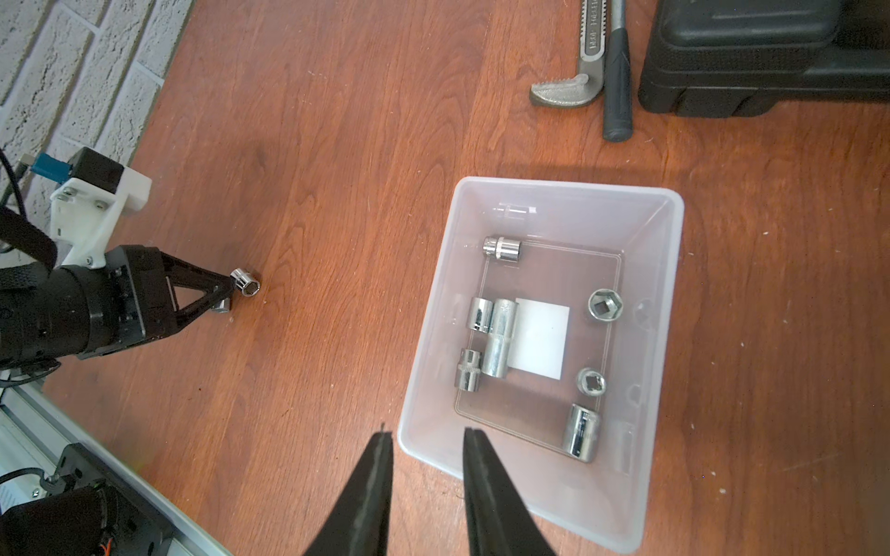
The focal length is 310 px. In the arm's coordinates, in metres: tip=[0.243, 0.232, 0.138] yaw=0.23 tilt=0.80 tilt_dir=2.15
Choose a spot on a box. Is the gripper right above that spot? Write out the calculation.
Box: at (674, 230)
Where the gripper would land: (495, 405)
Error right in the picture ≈ 0.094 m
Error up in the picture ≈ 0.080 m
Picture right, in the arm's axes = (cos(yaw), sin(yaw)) = (cos(0.23), sin(0.23)) = (0.974, 0.228)
Picture up, in the arm's axes = (-sin(yaw), cos(yaw)) = (-0.228, 0.974)
Move = error right × picture right + error up × picture up = 0.094 × (0.974, 0.228) + 0.080 × (-0.228, 0.974) = (0.073, 0.099) m
Goal = tip + move = (0.243, 0.232) + (0.073, 0.099) = (0.316, 0.331) m
Distance to move = √(0.073² + 0.099²) = 0.123 m
Lined up (within 0.02 m)? 0.123 ≥ 0.02, so no
